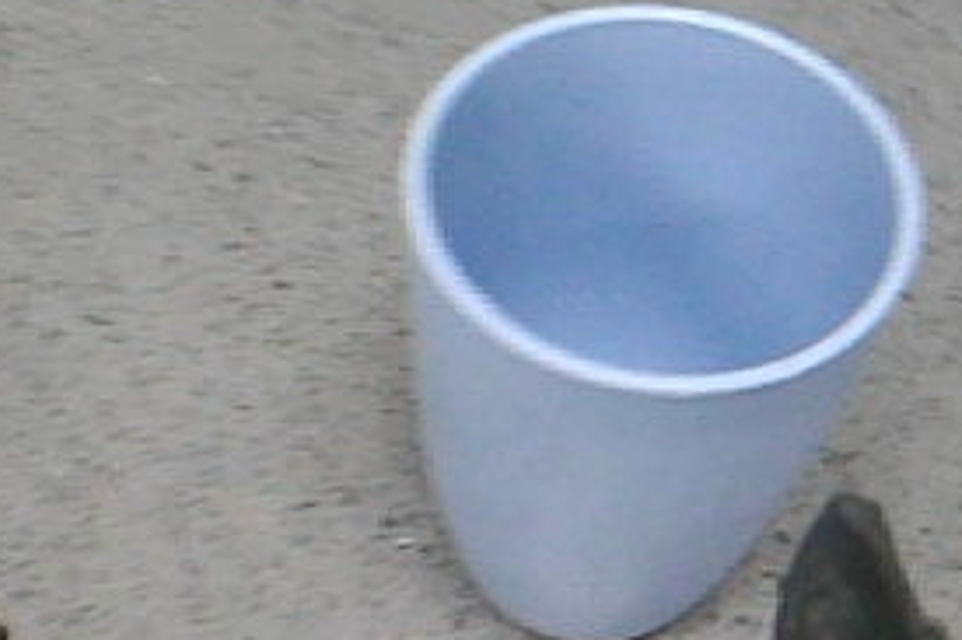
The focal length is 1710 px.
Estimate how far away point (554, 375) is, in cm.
24.2
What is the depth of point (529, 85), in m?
0.29
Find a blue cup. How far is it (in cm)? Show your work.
Position in the image: (662, 211)
Edges: (464, 566), (757, 25)
Span in pixels = √((757 - 464)² + (566 - 25)²) = 615 px
Real span ≈ 11.1 cm
Depth = focal length × real span / span in pixels = 1710 × 11.1 / 615 = 30.9 cm
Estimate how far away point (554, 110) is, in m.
0.29
